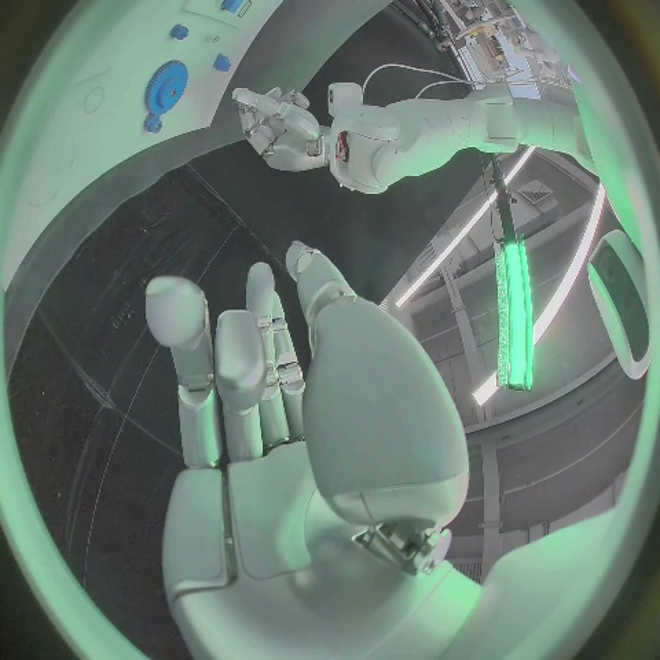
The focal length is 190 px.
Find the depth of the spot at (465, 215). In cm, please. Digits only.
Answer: 291.0
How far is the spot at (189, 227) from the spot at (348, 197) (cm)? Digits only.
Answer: 75.5
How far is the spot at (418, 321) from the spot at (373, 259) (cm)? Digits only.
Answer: 196.0
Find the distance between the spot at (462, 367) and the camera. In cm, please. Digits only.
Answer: 192.7
